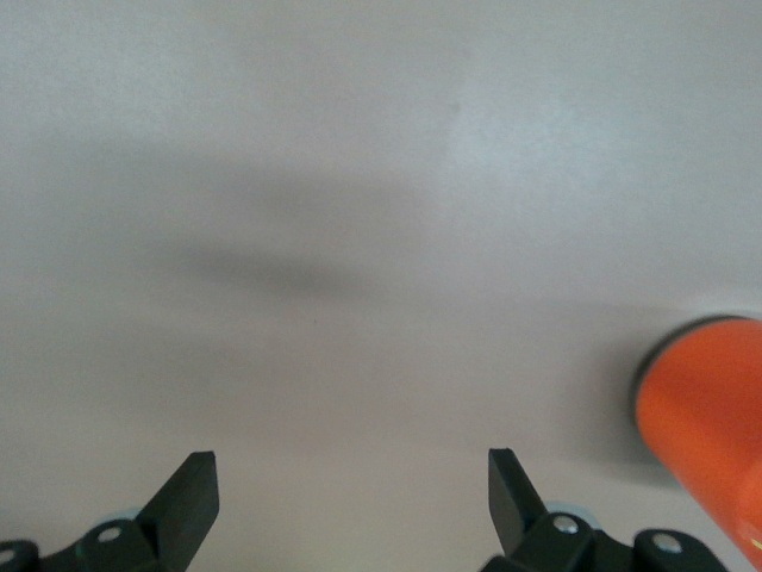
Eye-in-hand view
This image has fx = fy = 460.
1. With respect to the gripper, is the orange can located on the left or on the right? Tell me briefly.
Right, no doubt.
2. I need the approach-axis distance from the fingertips to the orange can. (in m) Tell me briefly.
Close to 0.238 m.
